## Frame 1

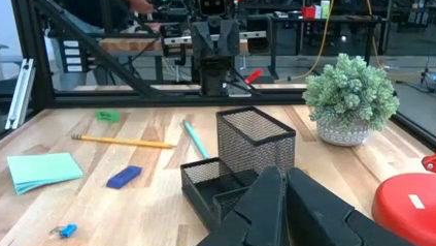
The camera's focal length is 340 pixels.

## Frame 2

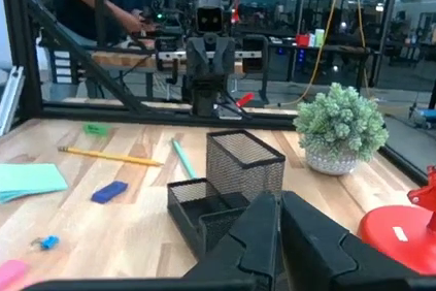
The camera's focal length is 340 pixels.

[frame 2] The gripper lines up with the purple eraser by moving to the left.
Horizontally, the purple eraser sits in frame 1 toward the left.
